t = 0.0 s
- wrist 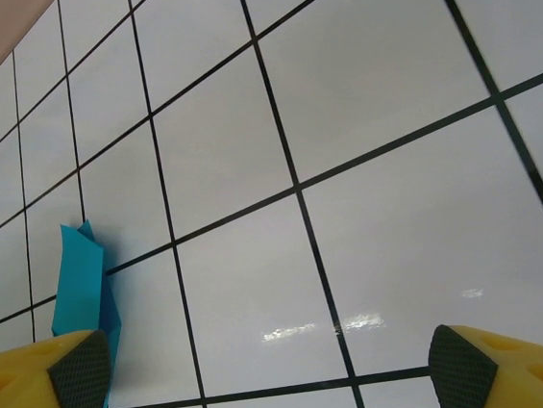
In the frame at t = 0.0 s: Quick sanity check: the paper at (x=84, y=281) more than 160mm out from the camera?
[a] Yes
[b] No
[a] Yes
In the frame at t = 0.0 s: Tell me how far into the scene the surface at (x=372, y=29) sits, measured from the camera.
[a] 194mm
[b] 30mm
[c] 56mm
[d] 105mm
[a] 194mm
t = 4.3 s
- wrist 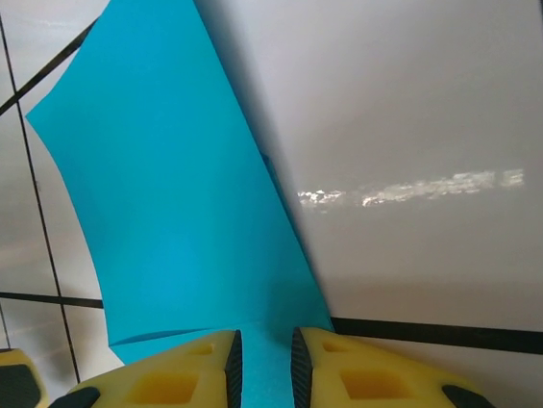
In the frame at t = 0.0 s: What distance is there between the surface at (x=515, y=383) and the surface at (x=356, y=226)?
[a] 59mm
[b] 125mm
[b] 125mm
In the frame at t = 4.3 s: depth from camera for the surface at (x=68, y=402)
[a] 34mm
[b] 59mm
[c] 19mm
[b] 59mm
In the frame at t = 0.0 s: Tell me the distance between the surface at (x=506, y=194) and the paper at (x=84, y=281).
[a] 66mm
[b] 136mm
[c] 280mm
[c] 280mm
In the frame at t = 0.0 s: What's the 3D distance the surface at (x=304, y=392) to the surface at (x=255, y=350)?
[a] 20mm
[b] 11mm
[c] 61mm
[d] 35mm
[d] 35mm
